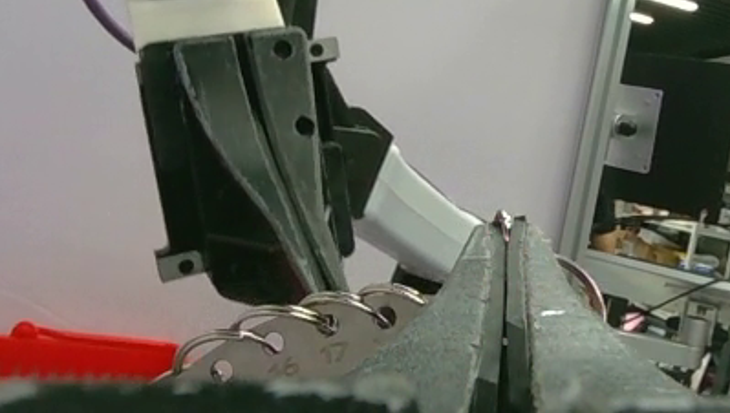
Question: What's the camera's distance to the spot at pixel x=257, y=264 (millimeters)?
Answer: 321 millimeters

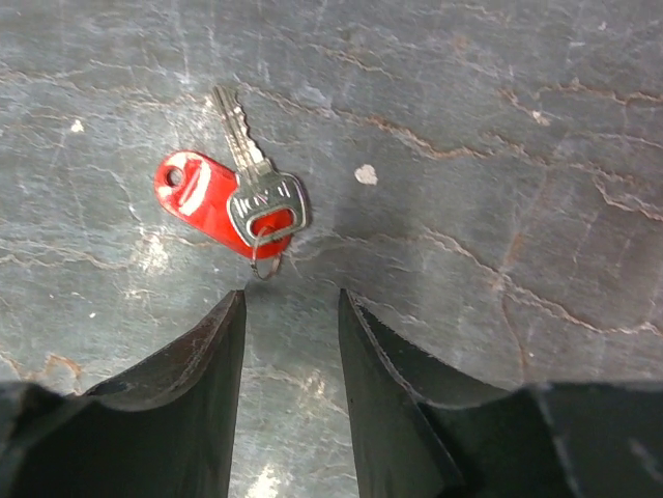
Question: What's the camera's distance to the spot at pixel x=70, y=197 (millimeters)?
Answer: 148 millimeters

